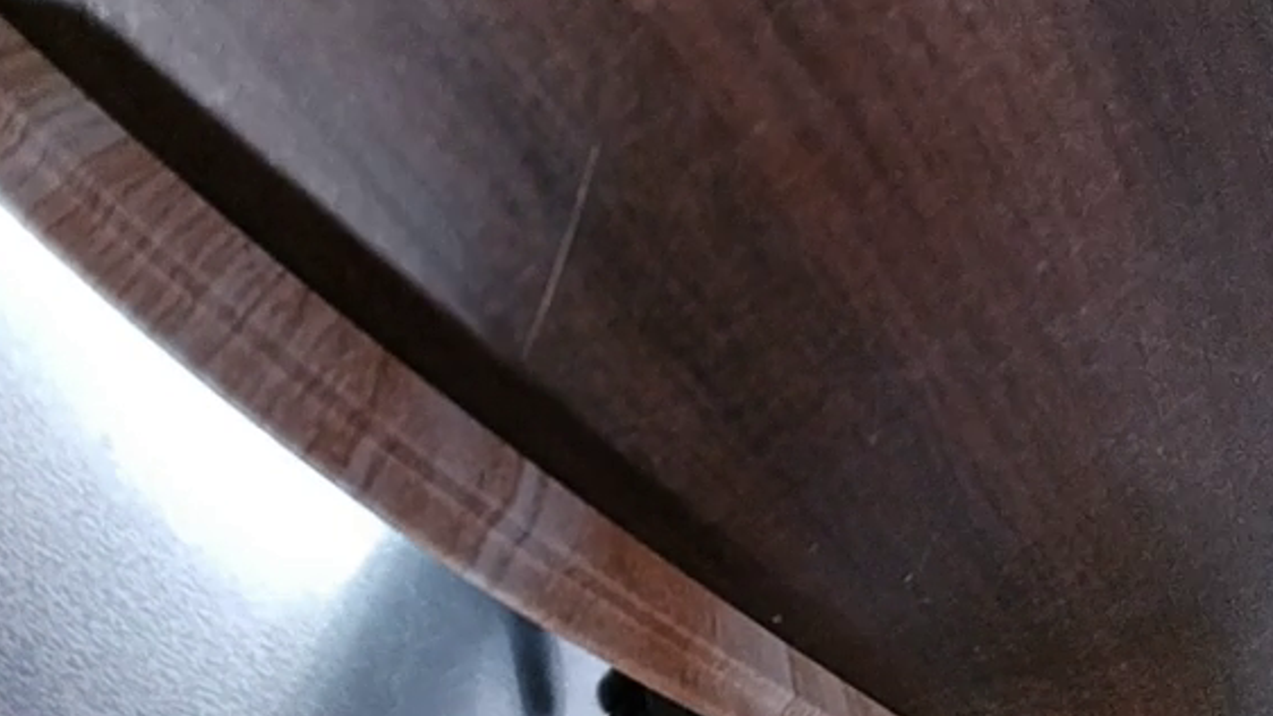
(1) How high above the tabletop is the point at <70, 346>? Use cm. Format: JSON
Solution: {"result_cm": 0.0}
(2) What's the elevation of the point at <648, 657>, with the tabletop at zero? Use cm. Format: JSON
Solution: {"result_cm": 1.6}
